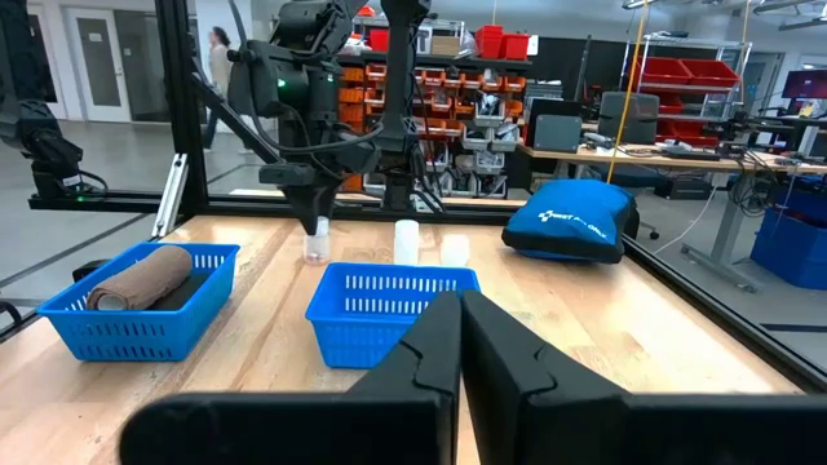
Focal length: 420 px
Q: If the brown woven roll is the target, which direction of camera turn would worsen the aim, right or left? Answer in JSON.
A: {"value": "right"}
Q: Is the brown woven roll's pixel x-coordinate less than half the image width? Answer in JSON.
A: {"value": "yes"}
